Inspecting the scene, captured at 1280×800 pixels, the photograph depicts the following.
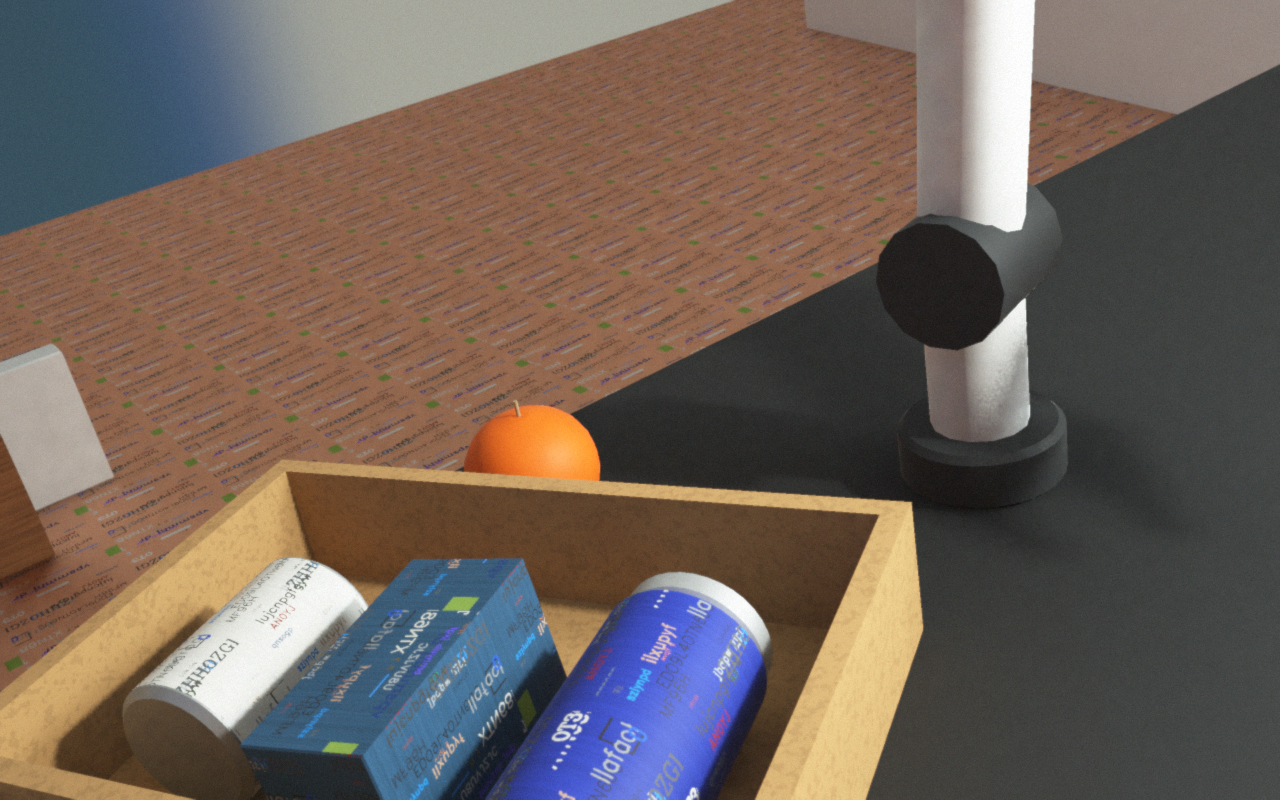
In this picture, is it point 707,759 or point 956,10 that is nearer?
point 707,759

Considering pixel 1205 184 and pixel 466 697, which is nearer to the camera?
pixel 466 697

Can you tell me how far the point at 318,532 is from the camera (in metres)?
0.753

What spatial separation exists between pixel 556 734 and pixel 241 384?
2.564 m

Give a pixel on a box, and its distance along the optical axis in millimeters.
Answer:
(417, 691), 508 millimeters

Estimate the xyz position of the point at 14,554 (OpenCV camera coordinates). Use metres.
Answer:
(-1.124, 0.278, 2.250)

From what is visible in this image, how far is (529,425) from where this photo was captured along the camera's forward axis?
29.04 inches

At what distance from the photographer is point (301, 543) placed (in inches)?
29.68

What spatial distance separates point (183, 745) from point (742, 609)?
26.2 centimetres

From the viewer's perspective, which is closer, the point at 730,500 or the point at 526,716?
the point at 526,716

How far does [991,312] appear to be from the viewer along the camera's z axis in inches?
25.58

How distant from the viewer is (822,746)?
47.2 centimetres

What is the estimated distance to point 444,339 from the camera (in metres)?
2.910

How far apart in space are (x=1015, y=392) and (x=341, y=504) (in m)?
0.391

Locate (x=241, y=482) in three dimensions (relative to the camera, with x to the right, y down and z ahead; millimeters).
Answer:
(-774, 160, 2432)

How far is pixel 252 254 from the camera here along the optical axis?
12.467 ft

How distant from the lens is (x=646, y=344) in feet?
8.795

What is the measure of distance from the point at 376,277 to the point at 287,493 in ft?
8.966
